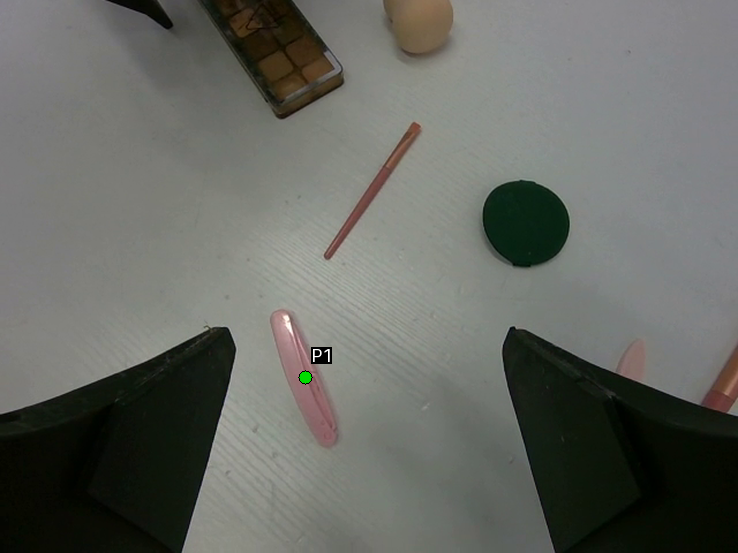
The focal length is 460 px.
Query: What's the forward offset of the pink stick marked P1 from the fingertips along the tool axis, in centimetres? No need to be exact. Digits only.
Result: 4
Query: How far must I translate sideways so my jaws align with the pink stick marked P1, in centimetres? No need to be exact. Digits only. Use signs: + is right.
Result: -3
